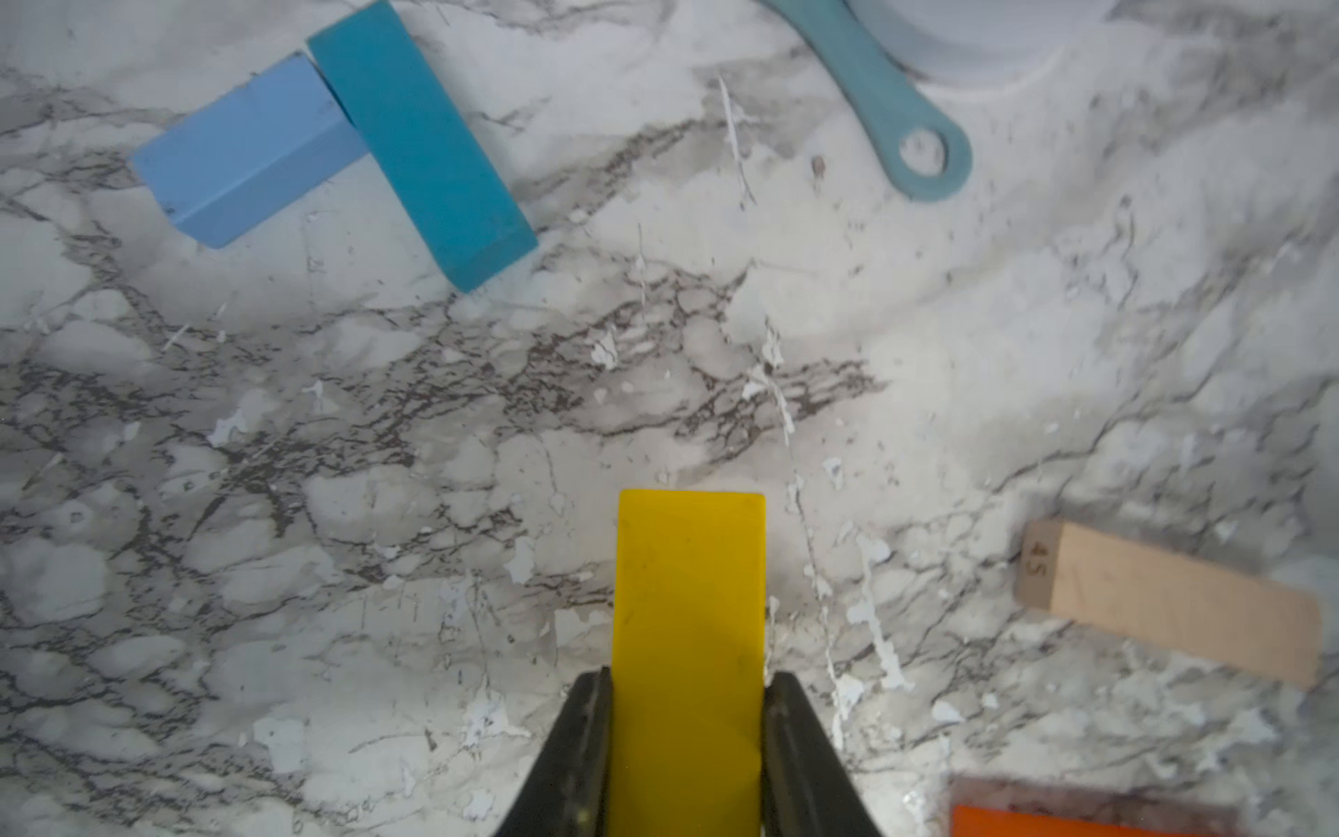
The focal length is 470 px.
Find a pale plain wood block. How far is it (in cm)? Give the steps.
Location: (1167, 602)
Edge pixels: (1158, 645), (1185, 554)
Apparent size = sqrt((1185 - 1158)^2 + (645 - 554)^2) = 95 px
True size ≈ 2.6 cm
Depth = focal length * true size / apparent size = 470 * 2.6 / 95 = 12.9 cm
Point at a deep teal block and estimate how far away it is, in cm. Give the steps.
Location: (420, 145)
Edge pixels: (382, 169), (463, 119)
Apparent size = sqrt((463 - 382)^2 + (169 - 119)^2) = 95 px
True size ≈ 2.9 cm
Depth = focal length * true size / apparent size = 470 * 2.9 / 95 = 14.3 cm
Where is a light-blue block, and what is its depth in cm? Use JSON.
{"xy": [239, 155], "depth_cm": 14.4}
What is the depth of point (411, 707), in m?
0.139
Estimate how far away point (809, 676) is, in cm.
14.2
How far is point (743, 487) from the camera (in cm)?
14.9
